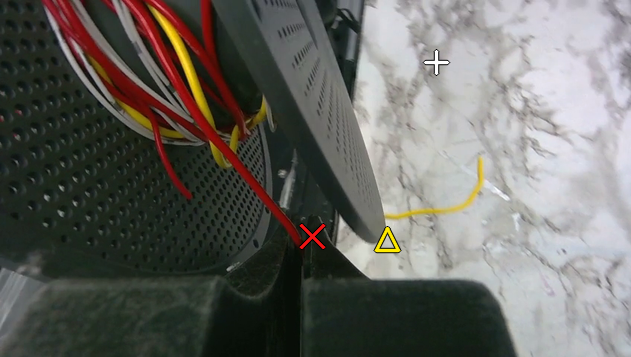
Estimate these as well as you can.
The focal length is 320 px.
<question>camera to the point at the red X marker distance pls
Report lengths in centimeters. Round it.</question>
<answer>about 11cm</answer>
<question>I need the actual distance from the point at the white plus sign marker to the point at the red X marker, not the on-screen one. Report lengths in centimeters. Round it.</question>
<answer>about 39cm</answer>
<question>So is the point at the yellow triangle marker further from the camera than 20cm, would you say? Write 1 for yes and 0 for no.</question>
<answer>1</answer>
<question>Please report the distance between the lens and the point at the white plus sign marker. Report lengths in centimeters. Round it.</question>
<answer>about 42cm</answer>
